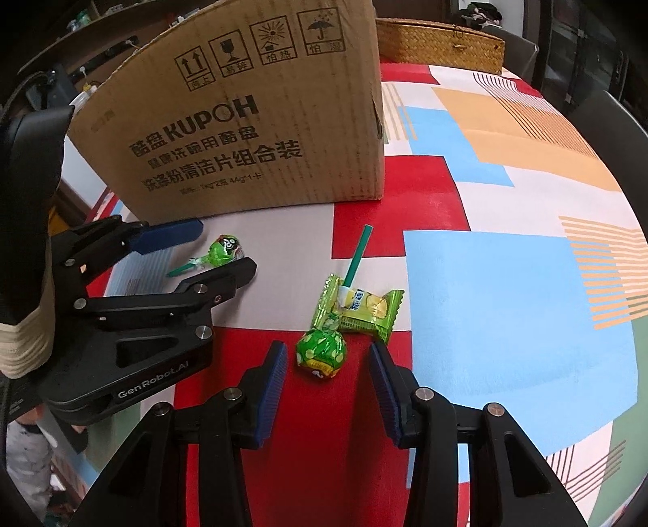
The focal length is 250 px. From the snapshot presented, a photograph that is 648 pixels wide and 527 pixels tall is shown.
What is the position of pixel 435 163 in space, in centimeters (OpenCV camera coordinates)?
(9.2, -9.9, 18.4)

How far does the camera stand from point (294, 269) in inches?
6.33

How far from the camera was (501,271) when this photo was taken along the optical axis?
0.13 m

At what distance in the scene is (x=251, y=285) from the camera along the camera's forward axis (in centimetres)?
16.1

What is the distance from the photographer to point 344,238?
16.4 centimetres

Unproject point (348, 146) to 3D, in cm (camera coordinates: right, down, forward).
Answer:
(1.2, -7.5, 12.7)

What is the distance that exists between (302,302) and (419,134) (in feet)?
0.65

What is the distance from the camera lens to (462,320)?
0.417 feet

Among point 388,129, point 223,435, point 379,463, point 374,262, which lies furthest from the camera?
point 388,129

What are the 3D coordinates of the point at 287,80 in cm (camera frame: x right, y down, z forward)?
(-1.9, -9.4, 9.0)

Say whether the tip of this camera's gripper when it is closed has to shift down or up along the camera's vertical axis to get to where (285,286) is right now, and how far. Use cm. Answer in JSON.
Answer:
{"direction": "up", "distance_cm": 3.2}

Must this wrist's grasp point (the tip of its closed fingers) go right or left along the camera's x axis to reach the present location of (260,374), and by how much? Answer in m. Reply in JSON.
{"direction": "left", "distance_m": 0.028}

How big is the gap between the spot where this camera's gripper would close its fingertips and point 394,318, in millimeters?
37

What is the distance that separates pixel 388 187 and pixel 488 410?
0.534 ft

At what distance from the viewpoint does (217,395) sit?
0.07 metres

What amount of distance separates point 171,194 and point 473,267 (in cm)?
22.9

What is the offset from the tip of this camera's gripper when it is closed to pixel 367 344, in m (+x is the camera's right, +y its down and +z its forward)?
(0.021, -0.001, 0.002)

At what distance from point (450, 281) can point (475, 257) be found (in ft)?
0.09

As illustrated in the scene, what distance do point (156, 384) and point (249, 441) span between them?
0.141ft

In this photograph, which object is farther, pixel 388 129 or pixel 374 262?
pixel 388 129

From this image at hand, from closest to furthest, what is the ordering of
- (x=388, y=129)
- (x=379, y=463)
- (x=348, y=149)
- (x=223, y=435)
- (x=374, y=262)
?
(x=223, y=435) → (x=379, y=463) → (x=348, y=149) → (x=374, y=262) → (x=388, y=129)

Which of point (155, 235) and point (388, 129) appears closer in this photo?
point (155, 235)

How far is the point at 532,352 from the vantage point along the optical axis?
10.8 centimetres

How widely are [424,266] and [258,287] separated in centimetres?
10.7

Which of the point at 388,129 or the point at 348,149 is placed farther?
the point at 388,129

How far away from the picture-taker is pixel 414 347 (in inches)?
4.97

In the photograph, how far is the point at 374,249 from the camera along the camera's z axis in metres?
0.16
